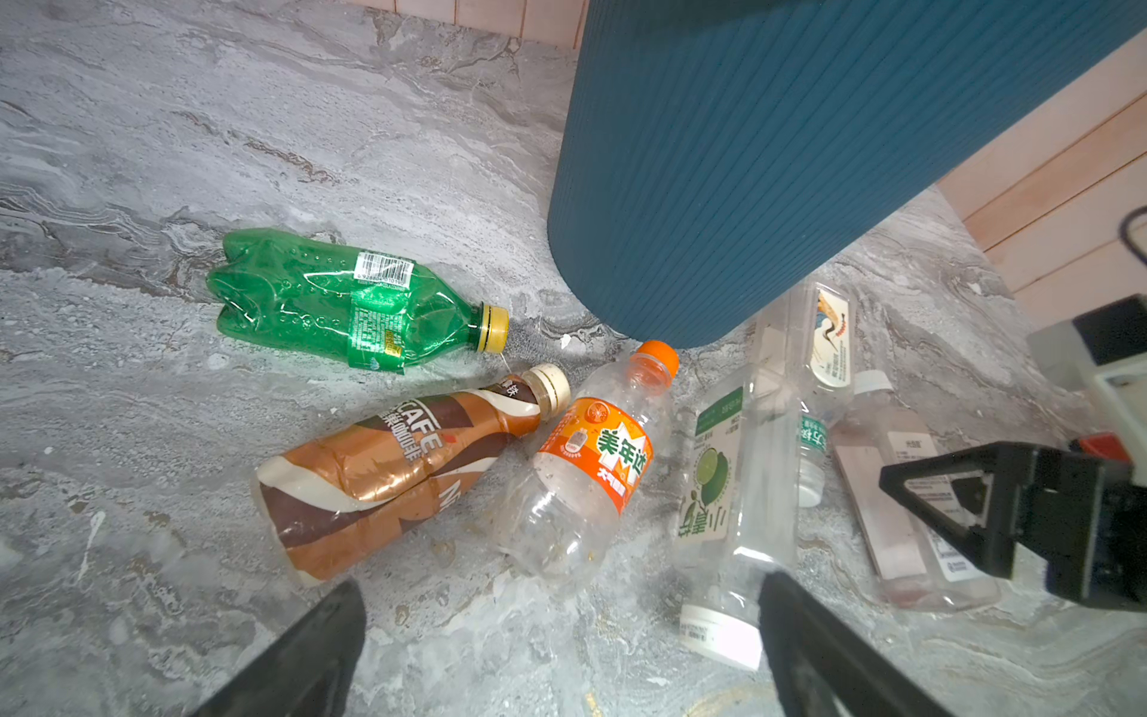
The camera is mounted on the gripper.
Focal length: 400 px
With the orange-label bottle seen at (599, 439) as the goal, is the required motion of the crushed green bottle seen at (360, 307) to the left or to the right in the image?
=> right
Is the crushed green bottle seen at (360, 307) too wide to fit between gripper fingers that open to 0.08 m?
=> No
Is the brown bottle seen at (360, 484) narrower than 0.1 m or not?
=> Yes
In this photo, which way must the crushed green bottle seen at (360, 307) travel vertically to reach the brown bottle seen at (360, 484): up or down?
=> down
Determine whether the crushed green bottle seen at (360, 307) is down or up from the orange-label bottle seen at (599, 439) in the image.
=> up
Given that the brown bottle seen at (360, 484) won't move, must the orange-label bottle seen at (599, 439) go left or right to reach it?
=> left
